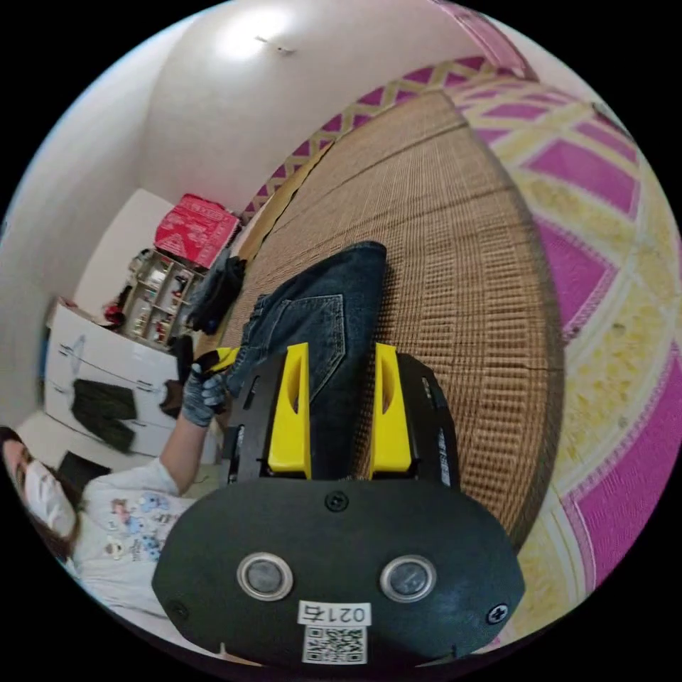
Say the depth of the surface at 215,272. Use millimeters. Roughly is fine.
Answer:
About 704 mm.
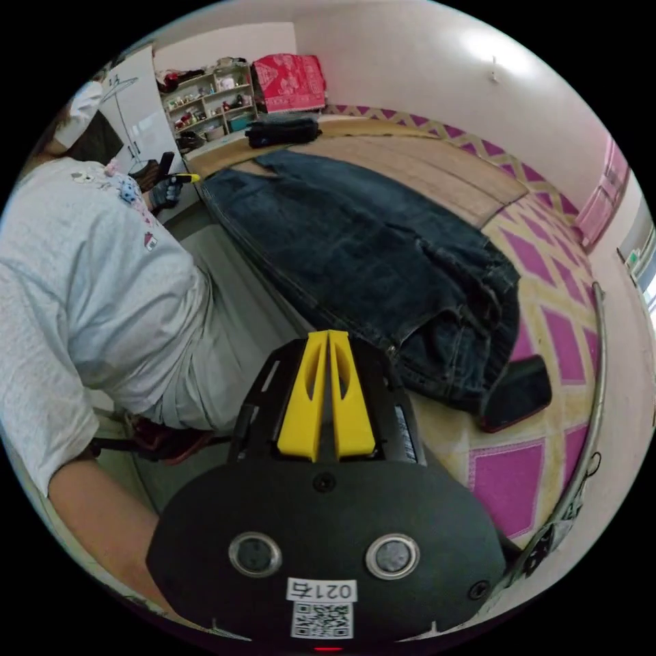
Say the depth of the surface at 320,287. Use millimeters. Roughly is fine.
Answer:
About 286 mm.
